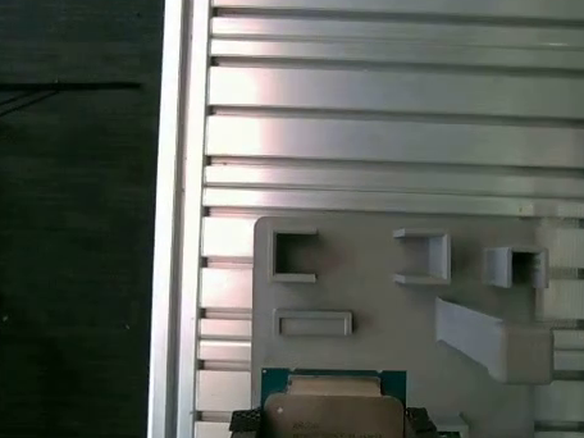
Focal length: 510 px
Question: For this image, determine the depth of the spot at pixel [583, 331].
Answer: 38.8 cm.

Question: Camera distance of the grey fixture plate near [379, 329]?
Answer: 38.5 cm.

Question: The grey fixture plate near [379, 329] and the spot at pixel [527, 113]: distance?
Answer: 20.6 cm.

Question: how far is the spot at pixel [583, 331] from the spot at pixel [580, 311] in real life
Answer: 1.5 cm.

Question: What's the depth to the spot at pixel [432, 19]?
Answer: 40.5 cm.

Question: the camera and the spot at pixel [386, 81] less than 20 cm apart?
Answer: No.

